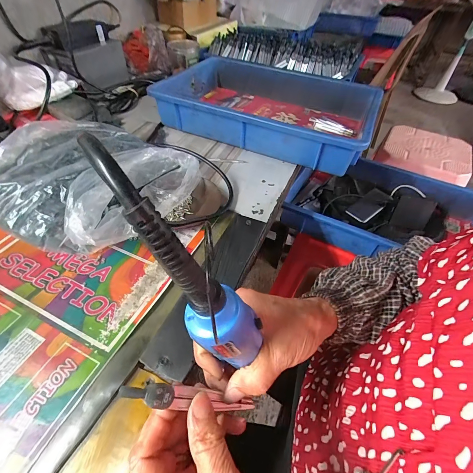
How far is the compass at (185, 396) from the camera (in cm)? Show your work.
Opposite edges: (118, 391), (254, 407)
Physical size ≈ 9.5 cm
Apparent size = √((254 - 118)² + (407 - 391)²) = 137 px
Focal length ≈ 260 px
Distance = focal length · physical size / apparent size = 260 · 9.5 / 137 = 18.0 cm
